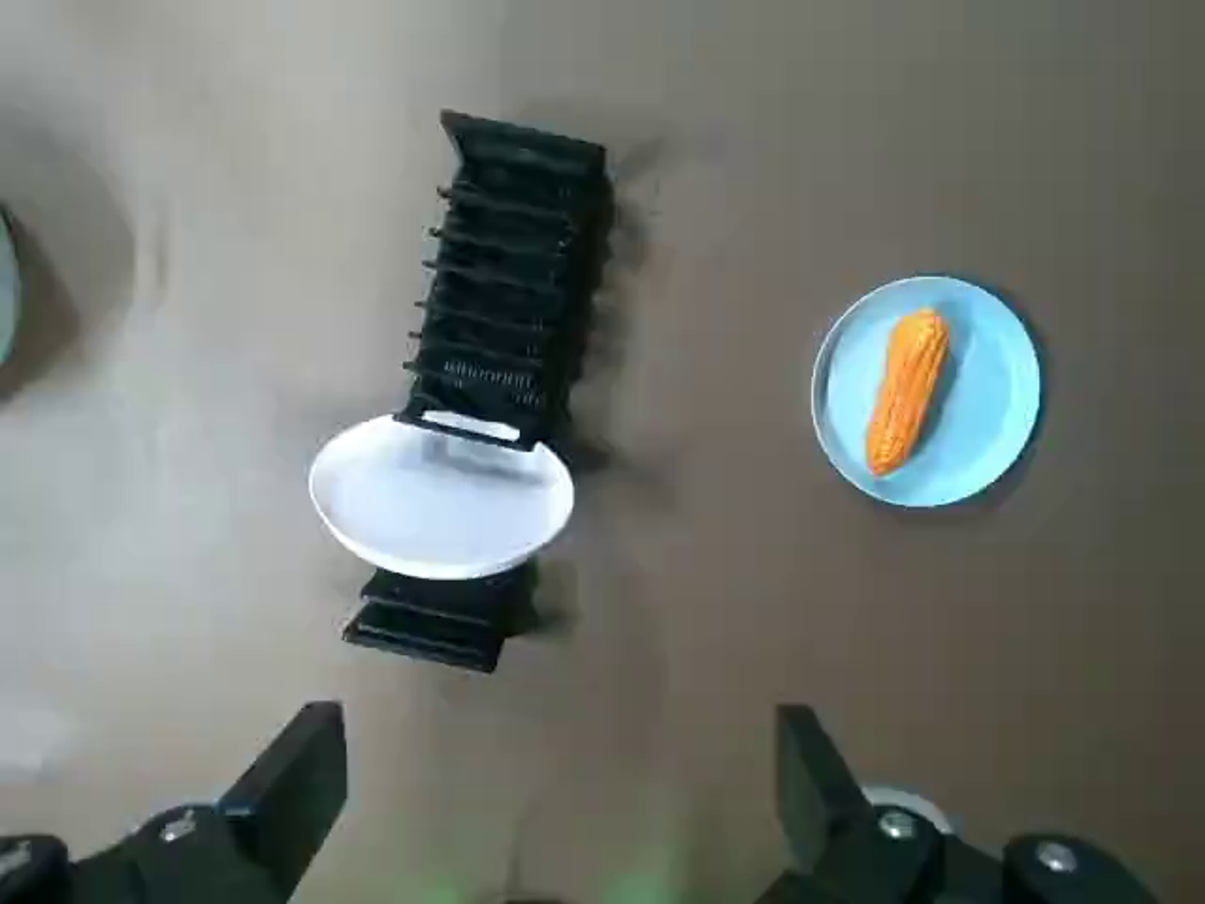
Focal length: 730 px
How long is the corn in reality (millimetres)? 131 mm
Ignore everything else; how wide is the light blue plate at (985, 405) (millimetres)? 183 mm
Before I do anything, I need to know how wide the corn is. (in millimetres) 38 mm
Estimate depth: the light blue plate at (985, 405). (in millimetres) 596 mm
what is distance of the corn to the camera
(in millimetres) 554 mm
